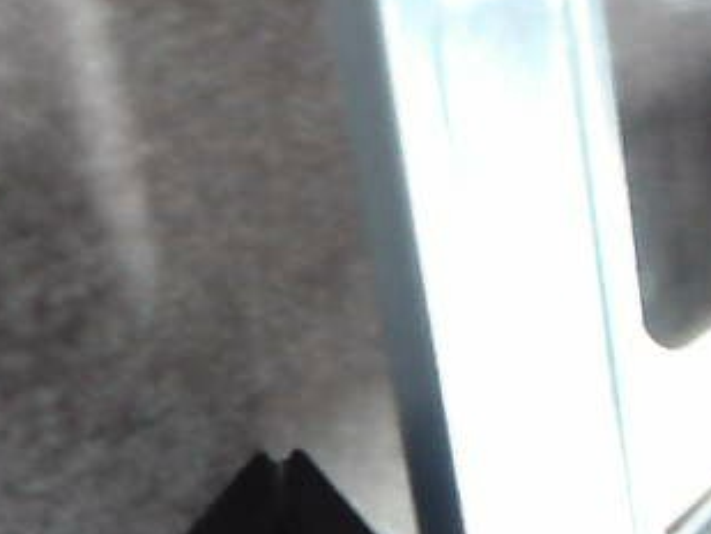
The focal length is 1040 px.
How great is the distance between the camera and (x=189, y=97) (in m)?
0.118

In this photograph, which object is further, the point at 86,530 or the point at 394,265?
the point at 86,530

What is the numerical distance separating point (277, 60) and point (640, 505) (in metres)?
0.065

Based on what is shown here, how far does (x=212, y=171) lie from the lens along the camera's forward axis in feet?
0.397

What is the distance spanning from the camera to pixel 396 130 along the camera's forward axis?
87 millimetres

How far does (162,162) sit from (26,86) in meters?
0.018

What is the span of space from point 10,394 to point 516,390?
0.051 meters

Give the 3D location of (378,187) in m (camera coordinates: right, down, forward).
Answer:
(0.002, -0.007, 0.090)

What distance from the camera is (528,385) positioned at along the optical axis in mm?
97

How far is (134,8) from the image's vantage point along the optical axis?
111 millimetres

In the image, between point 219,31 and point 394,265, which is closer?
point 394,265

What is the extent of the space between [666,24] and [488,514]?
4.81 inches

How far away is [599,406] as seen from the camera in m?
0.104

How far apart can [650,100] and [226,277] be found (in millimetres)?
95

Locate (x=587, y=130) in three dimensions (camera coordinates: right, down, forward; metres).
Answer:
(0.022, -0.013, 0.101)

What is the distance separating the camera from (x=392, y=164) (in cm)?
8.8

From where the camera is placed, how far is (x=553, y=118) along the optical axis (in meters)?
0.098

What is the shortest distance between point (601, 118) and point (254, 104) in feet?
0.139

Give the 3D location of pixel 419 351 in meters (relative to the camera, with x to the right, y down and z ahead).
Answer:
(0.005, 0.007, 0.090)

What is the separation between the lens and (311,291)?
0.134 metres

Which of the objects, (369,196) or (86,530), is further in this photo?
(86,530)
